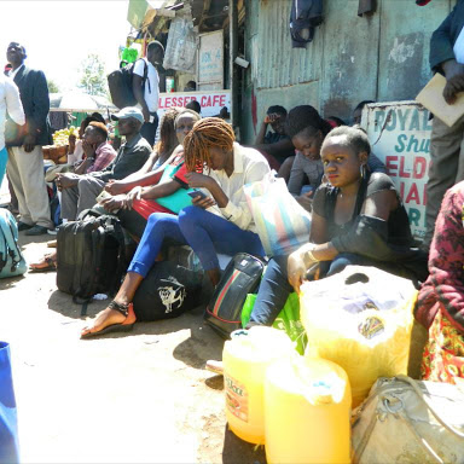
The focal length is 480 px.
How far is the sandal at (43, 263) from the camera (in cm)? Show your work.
Edges: (29, 265), (56, 261)
Real span ≈ 26.7 cm
Span in the image = √((56 - 29)² + (265 - 261)²) = 27 px
Distance from the camera = focal length · real span / span in the image = 480 · 26.7 / 27 = 474.7 cm
